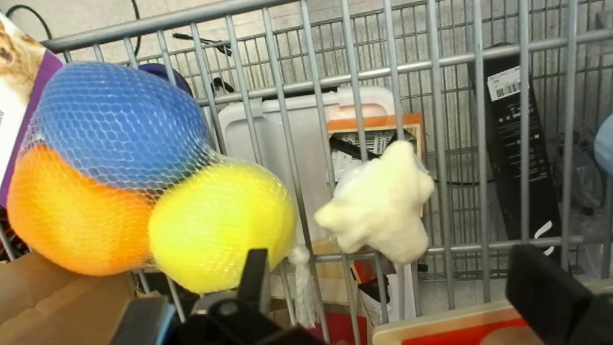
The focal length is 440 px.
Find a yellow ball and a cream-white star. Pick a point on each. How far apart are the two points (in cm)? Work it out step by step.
Yellow ball: pixel (224, 214), depth ≈ 21.5 cm
Cream-white star: pixel (371, 214), depth ≈ 21.7 cm
Gap across the image ≈ 7.2 cm
Depth gap = 21.7 - 21.5 = 0.2 cm
Distance = √(gap across the image² + depth gap²) = √(7.2² + 0.2²) = 7.2 cm
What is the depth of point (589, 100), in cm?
73.1
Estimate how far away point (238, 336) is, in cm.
10.3
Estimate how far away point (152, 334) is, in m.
0.102
